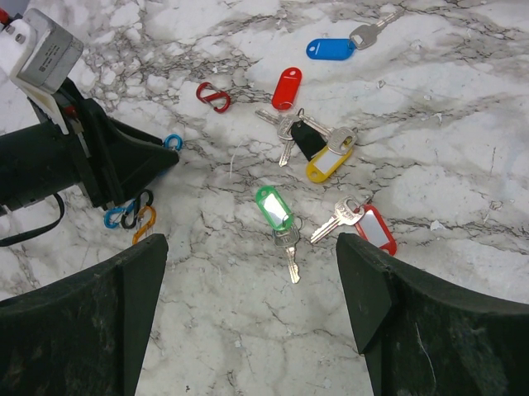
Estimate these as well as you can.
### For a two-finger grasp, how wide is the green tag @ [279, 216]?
Looks like 2.1 centimetres.

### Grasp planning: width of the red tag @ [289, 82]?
2.2 centimetres

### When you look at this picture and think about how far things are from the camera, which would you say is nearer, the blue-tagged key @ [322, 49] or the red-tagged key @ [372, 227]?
The red-tagged key is nearer.

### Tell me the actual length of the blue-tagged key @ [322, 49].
It's 4.7 centimetres long.

